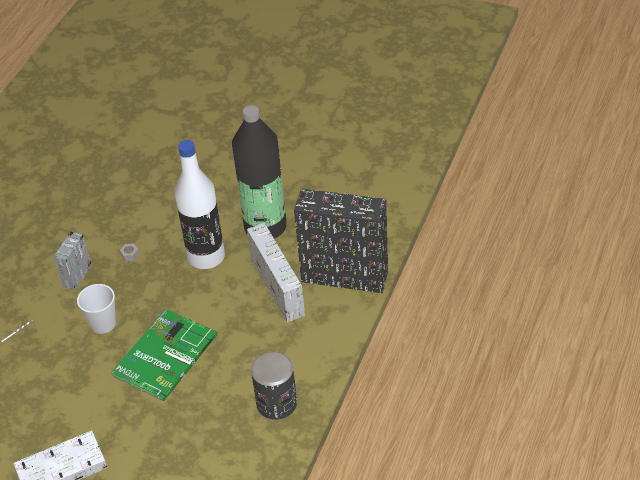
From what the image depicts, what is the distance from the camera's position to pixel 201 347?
7.917ft

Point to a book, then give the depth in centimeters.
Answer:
[164,354], 240.7 centimeters

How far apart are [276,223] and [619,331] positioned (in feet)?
4.413

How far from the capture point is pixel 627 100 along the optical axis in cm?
416.8

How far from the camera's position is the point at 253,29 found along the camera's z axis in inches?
121.07

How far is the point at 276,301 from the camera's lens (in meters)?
2.481

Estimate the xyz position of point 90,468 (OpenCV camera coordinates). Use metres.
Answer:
(-0.398, 0.397, 2.235)

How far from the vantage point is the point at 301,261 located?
2476 mm

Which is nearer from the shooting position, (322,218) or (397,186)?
(322,218)

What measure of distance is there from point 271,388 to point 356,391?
123.5cm

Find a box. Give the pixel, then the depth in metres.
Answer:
(342, 240), 2.405 metres

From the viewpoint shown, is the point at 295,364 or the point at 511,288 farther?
the point at 511,288

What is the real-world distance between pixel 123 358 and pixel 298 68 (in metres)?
0.892

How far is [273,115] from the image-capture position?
286.2 centimetres

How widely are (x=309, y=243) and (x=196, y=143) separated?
0.505m

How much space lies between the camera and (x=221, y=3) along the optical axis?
3152mm

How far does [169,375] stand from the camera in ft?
7.785

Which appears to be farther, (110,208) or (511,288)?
(511,288)

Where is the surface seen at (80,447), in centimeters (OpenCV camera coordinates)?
(-42.0, 36.4, 225.8)
